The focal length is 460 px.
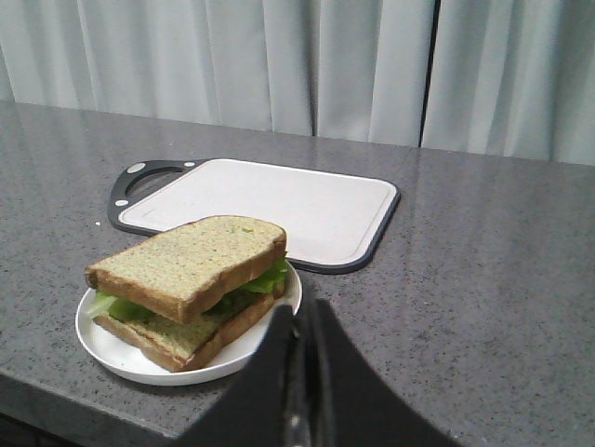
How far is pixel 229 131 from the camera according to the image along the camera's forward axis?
895 millimetres

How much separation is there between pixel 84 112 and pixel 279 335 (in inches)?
42.33

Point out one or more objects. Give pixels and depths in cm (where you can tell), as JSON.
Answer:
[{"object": "board", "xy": [271, 199], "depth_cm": 59.5}, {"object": "bread", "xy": [191, 262], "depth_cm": 34.9}, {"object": "plate", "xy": [251, 339]}]

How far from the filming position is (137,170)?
0.652m

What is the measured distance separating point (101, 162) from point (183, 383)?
1.710ft

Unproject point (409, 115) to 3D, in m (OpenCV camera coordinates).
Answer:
(0.196, -0.165, 0.783)

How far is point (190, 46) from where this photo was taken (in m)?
0.881

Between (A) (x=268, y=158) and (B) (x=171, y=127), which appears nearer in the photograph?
(A) (x=268, y=158)

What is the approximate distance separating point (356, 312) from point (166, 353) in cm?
16.2

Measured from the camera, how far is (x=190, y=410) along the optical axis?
309 millimetres

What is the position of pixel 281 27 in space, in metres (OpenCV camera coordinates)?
(-0.023, -0.317, 0.789)

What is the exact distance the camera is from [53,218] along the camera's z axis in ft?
1.857

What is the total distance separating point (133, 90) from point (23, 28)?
0.951 ft

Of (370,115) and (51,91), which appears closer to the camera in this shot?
(370,115)

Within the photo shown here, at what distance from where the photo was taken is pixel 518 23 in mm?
672

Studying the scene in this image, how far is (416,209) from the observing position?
1.907 feet

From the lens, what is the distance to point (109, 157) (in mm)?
763

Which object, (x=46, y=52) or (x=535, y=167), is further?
(x=46, y=52)
